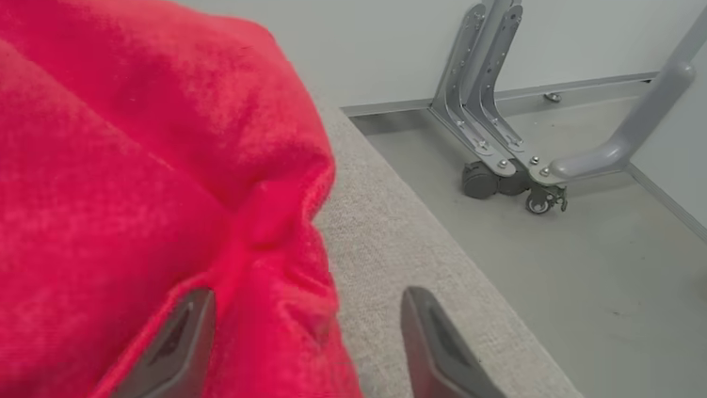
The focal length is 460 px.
Tell which is farther away: the spot at pixel (x=523, y=40) or the spot at pixel (x=598, y=131).
Answer:
The spot at pixel (x=598, y=131).
Tell which is farther away: the spot at pixel (x=396, y=73) or the spot at pixel (x=506, y=82).
Answer:
The spot at pixel (x=506, y=82).
Tell which is farther away: the spot at pixel (x=680, y=74) or the spot at pixel (x=618, y=62).
Answer:
The spot at pixel (x=618, y=62).
What's the as-the-crow-flies distance from the spot at pixel (x=618, y=62) to the spot at pixel (x=506, y=82)? No need to be exact.
Answer:
349 mm.
Depth reading at the spot at pixel (x=656, y=191)? No need to be exact.
Answer:
899 mm.
Measure the spot at pixel (x=523, y=40) to the spot at pixel (x=680, y=74), straight line. No need to be exact.
Answer:
252 mm.
